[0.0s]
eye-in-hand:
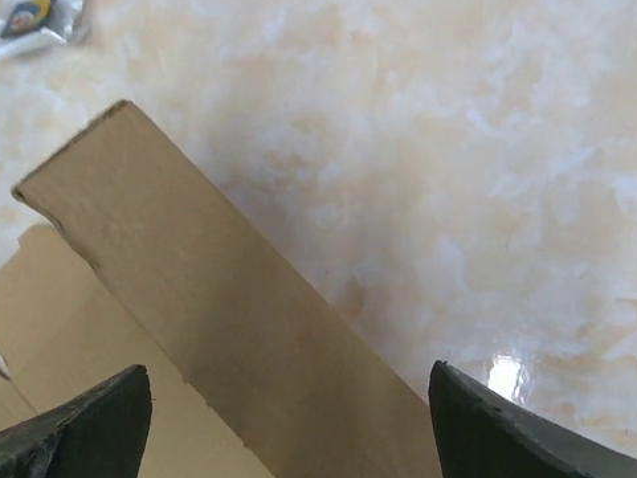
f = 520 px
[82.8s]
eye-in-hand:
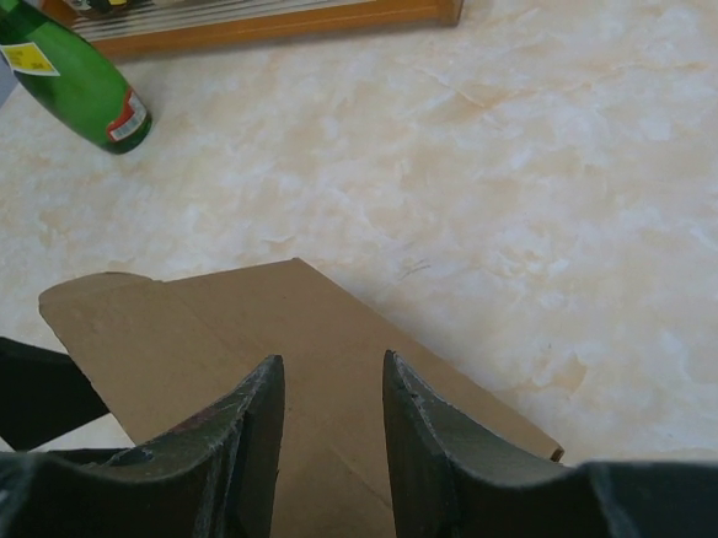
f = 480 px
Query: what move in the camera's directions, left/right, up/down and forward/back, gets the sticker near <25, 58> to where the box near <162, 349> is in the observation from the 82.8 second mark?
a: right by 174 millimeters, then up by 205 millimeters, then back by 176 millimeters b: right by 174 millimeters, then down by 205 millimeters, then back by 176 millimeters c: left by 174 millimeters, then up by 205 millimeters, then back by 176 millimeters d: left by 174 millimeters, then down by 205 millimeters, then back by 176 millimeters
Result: b
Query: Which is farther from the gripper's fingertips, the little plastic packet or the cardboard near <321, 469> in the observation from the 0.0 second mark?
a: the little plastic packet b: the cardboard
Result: a
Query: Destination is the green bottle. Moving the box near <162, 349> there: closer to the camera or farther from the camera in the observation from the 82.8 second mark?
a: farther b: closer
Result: a
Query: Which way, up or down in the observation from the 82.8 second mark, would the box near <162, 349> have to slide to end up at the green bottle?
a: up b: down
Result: a
